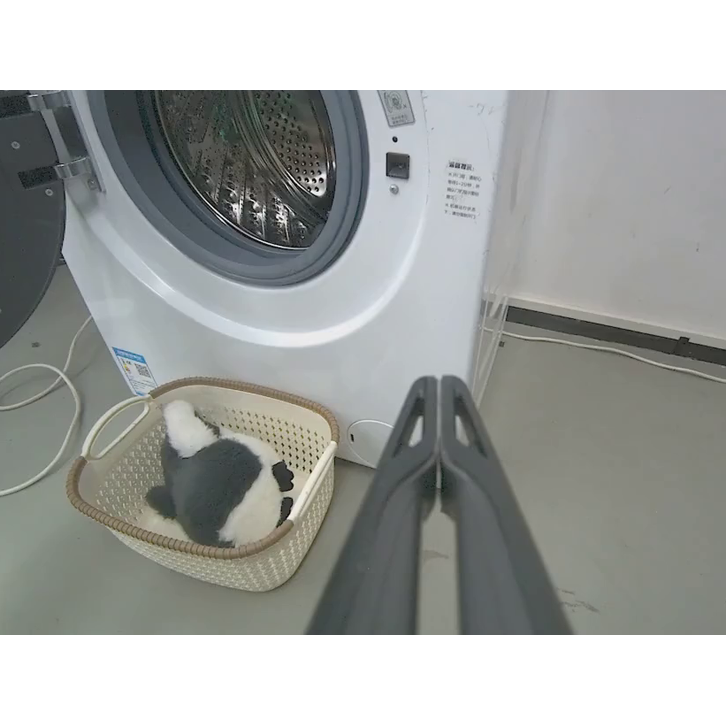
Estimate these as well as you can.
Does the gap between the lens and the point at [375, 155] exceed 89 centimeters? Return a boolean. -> False
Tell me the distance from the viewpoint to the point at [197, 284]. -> 61.7 centimeters.
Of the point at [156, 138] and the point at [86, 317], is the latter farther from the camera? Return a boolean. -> True
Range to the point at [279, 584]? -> 56.7 centimeters.
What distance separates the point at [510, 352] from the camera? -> 93.7 centimeters.
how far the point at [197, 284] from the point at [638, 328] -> 85.9 centimeters.
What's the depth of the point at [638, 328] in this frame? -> 87.3 centimeters.
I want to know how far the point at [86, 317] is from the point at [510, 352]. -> 100.4 centimeters.
